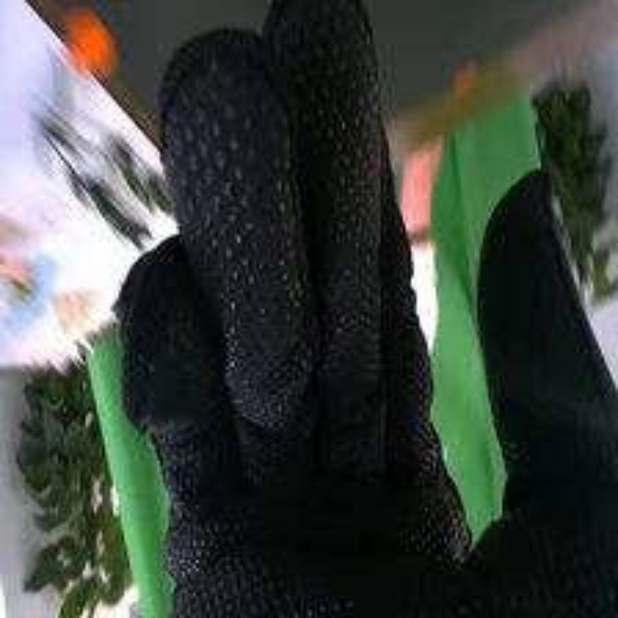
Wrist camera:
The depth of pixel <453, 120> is 39 centimeters.
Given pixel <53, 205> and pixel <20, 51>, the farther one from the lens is pixel <53, 205>.
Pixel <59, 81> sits 15 centimeters from the camera.
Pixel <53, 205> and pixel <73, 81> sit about 9 centimeters from each other.
